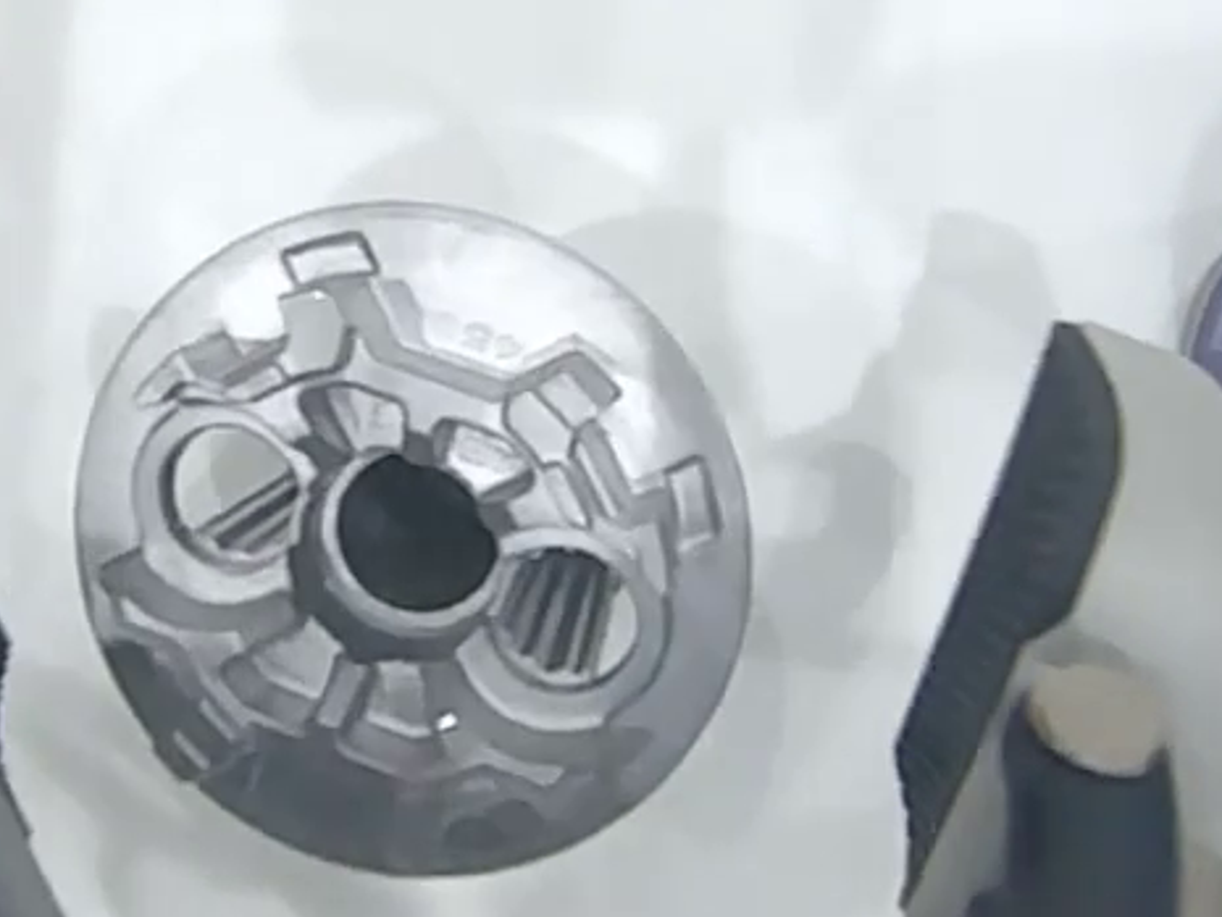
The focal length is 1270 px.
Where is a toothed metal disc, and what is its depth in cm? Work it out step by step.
Location: (411, 505)
Endpoints: (81, 572), (745, 505)
Span in the image = √((745 − 81)² + (572 − 505)²) = 667 px
Physical span ≈ 5.9 cm
Depth = focal length × physical span / span in the image = 1270 × 5.9 / 667 = 11.2 cm
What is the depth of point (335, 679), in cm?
11.1
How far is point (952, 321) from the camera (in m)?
0.15
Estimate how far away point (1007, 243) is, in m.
0.15
